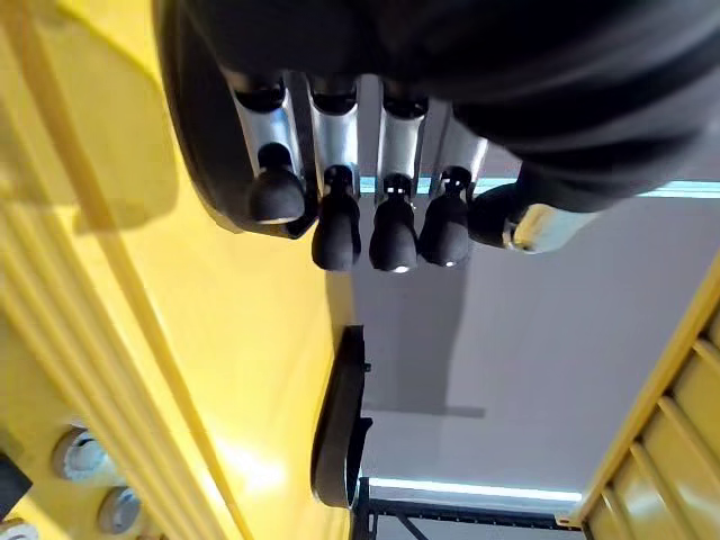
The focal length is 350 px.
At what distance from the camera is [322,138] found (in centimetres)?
10.7

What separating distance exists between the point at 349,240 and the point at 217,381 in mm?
110

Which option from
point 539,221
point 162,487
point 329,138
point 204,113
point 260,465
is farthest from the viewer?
point 260,465

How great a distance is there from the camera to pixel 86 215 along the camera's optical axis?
0.337 feet

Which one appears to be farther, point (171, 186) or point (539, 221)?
point (171, 186)

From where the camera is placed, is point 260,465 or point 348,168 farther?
point 260,465

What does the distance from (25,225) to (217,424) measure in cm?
11.9

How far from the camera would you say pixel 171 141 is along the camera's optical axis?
135mm

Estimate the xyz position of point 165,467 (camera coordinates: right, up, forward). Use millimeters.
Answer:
(-88, -78, 155)

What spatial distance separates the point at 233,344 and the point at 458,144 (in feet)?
0.501

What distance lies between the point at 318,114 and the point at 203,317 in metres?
0.106

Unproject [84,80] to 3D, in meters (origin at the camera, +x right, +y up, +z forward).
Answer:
(-0.078, 0.058, 0.097)

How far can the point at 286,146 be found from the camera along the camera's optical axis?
4.10 inches

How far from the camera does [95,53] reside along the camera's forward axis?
0.099 m

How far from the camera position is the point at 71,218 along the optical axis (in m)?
0.099

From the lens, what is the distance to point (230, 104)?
129 mm

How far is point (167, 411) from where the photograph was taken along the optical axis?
14.2cm

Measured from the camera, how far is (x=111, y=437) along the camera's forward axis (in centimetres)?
13.8

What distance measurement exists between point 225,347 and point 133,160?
0.097 meters

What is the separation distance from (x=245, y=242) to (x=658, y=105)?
0.183 m

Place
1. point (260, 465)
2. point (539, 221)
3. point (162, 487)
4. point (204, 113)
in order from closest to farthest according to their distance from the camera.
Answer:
point (539, 221) < point (204, 113) < point (162, 487) < point (260, 465)

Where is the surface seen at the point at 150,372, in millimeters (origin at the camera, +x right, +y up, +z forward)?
(-80, -30, 131)

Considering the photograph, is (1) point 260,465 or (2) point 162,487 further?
(1) point 260,465
